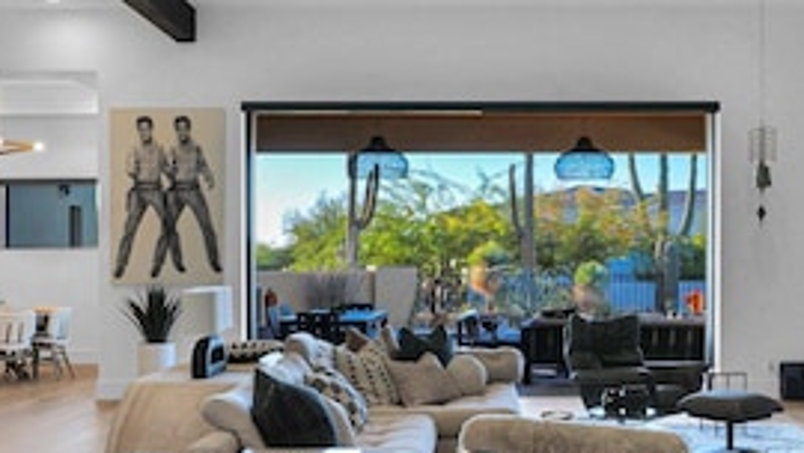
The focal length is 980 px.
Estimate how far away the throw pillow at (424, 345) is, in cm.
607.8
